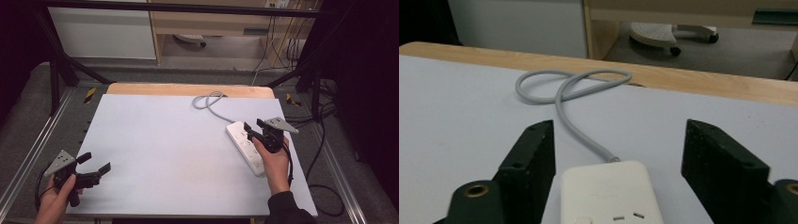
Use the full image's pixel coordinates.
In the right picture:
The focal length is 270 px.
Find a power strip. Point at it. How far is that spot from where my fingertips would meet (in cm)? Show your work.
Where the fingertips would meet: at (616, 143), depth ≈ 11.2 cm
Power strip: at (612, 220), depth ≈ 18.5 cm
Ahead = object depth - fingertip depth = 18.5 - 11.2 = 7.3 cm
Right of the fingertips ≈ 0.3 cm
Down from the fingertips ≈ 5.9 cm
Distance = √(ahead² + right² + down²) = √(7.3² + 0.3² + 5.9²) = 9.4 cm
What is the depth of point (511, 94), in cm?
37.2
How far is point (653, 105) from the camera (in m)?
0.33
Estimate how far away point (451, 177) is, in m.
0.26
